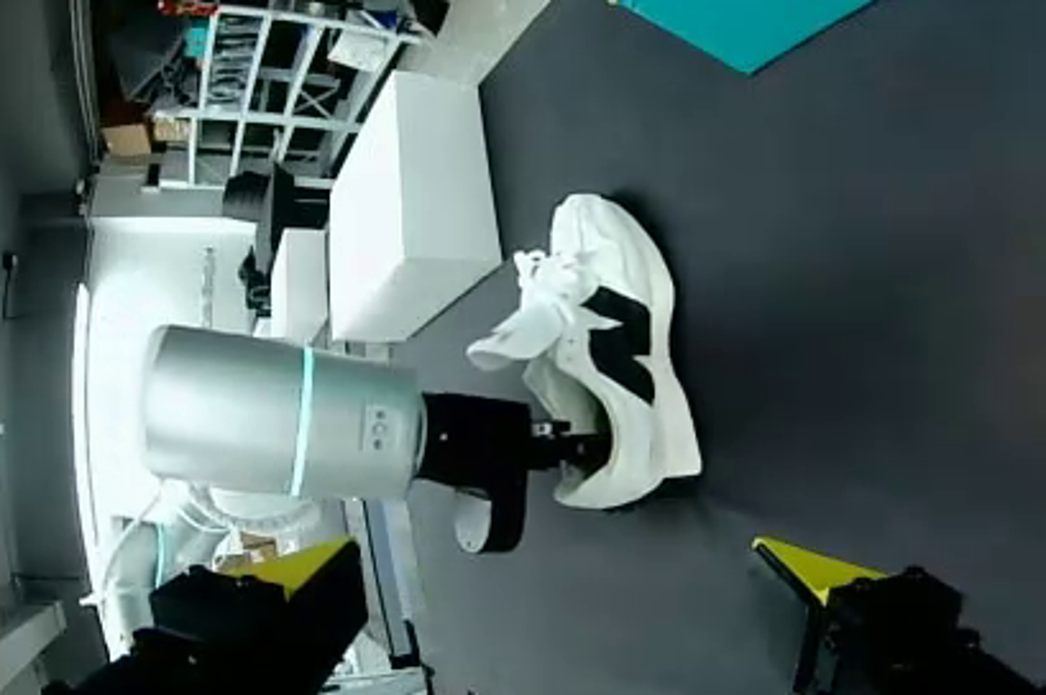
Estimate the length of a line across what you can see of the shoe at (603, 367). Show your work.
True size: about 23.0 cm
Endpoints: (533, 253), (671, 477)
Size in pixels = sqrt((671 - 533)^2 + (477 - 253)^2) = 263 px
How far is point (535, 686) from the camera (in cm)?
66.0
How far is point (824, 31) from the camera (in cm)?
32.4
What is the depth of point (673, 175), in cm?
46.2
